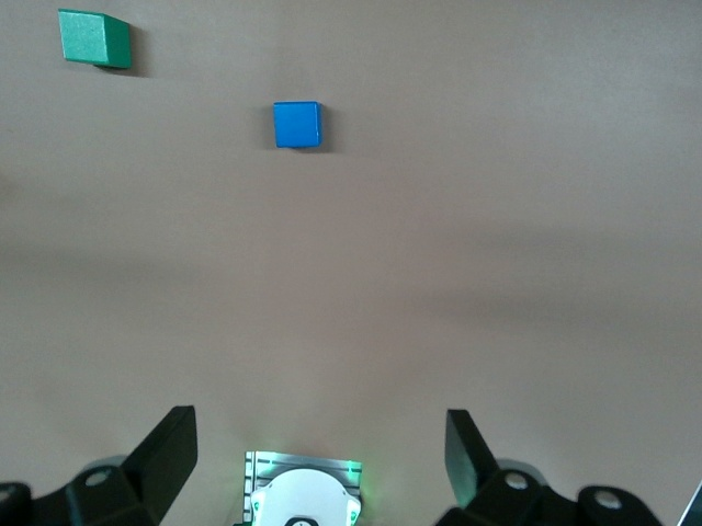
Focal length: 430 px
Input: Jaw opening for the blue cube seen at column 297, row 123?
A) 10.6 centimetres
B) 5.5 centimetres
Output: B)
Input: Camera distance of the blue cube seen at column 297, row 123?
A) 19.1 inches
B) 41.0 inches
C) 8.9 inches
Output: A)
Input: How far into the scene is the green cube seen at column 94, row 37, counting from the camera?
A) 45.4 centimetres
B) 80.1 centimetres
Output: A)
